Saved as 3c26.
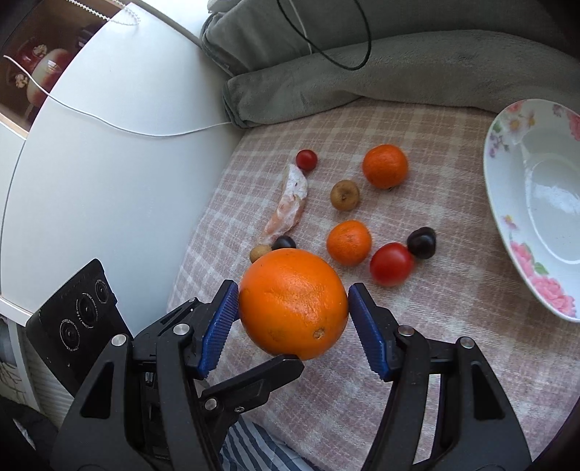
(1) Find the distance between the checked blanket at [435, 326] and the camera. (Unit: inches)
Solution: 5
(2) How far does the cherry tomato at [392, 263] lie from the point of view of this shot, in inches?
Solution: 6
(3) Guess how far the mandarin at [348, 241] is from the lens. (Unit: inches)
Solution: 6
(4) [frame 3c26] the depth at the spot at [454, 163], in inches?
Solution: 6
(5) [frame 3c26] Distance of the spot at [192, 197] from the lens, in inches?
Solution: 16
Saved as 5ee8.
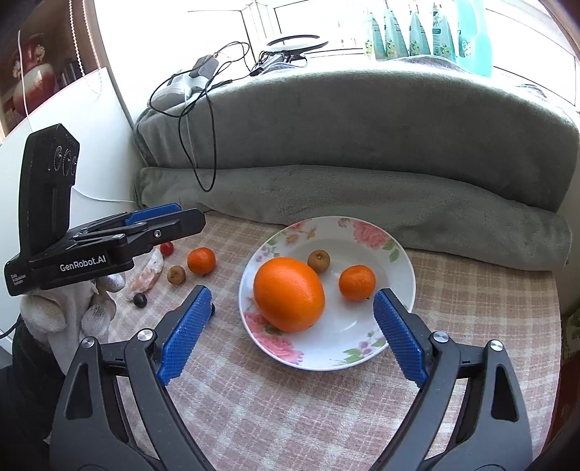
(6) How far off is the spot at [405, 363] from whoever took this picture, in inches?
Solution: 3
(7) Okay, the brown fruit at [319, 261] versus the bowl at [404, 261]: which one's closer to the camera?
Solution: bowl
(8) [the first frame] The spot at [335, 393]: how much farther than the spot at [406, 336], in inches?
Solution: 3
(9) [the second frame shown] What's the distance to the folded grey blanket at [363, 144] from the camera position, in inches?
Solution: 10
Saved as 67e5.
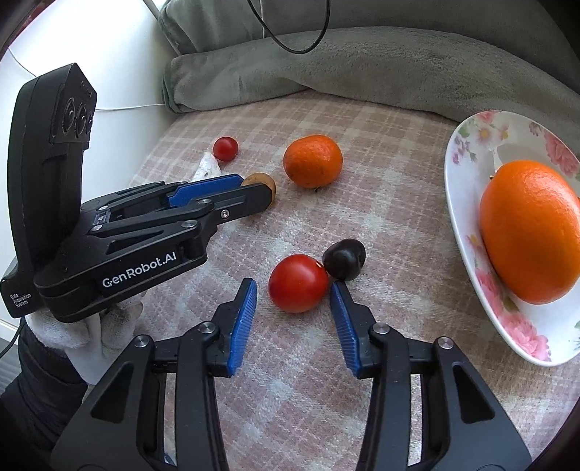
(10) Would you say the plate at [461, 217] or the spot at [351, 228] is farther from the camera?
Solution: spot at [351, 228]
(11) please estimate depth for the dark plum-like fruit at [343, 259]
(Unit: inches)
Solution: 4
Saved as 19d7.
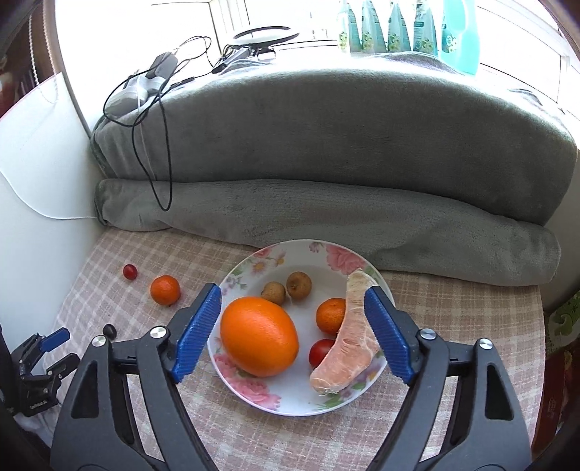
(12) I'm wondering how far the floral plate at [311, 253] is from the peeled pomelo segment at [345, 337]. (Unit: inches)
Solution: 4
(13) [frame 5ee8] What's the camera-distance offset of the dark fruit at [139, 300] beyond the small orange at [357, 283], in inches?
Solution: 3
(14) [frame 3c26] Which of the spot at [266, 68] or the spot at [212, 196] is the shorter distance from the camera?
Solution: spot at [266, 68]
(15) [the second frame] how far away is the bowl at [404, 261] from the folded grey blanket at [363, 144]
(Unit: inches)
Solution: 6
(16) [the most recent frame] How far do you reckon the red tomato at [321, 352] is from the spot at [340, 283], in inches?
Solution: 3
